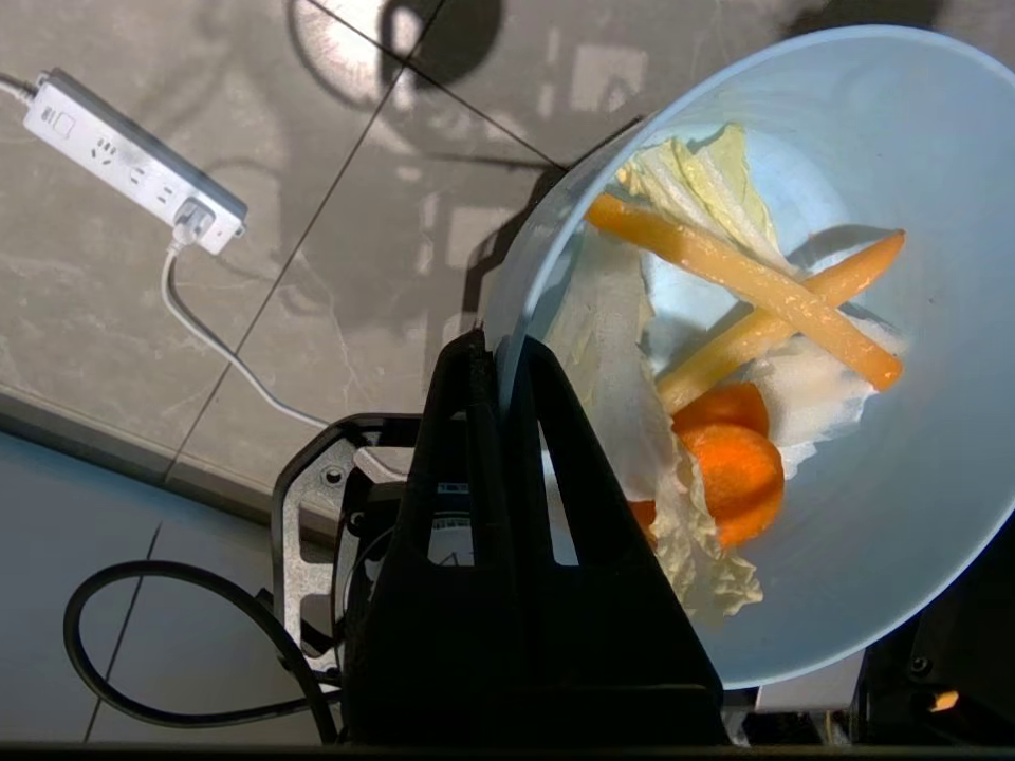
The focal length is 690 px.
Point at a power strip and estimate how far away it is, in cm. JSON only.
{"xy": [71, 119], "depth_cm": 63.5}
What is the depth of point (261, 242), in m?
0.754
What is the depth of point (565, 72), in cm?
64.9
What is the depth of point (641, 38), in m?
0.630
